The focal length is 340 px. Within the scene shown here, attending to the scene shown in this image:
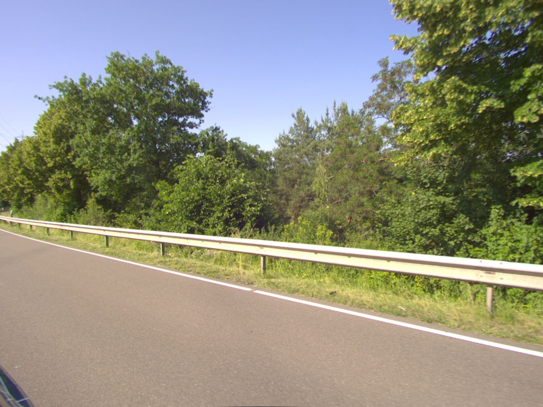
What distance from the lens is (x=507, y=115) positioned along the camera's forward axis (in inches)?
286

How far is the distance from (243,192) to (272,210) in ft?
4.71

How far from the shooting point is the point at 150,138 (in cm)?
1526

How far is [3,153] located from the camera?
3679 cm

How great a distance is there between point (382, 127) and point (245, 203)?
657 centimetres

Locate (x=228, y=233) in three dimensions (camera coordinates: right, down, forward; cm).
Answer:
(-167, 111, 1305)

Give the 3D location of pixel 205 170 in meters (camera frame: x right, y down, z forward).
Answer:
(-2.58, -1.25, 13.20)

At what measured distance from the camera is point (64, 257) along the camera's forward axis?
396 inches

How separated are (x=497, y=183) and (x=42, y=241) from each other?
1745cm

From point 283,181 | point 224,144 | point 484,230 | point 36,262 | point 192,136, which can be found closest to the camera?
point 484,230

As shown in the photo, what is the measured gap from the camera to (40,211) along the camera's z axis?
103 ft

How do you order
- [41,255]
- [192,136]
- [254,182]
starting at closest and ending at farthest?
1. [41,255]
2. [254,182]
3. [192,136]

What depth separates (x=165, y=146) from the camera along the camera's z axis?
1747 centimetres

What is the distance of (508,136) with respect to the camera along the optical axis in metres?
7.69

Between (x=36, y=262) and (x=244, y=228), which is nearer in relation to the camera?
(x=36, y=262)

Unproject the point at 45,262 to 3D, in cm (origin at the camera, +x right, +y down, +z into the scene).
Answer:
(-633, 159, 931)

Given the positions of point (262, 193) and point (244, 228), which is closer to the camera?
point (244, 228)

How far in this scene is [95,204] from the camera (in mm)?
20974

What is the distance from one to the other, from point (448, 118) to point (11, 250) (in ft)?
47.1

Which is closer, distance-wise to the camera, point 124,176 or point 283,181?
point 124,176

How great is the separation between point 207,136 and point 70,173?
11.8 meters

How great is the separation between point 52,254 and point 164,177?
685 cm

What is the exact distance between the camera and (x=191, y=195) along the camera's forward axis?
12828 mm
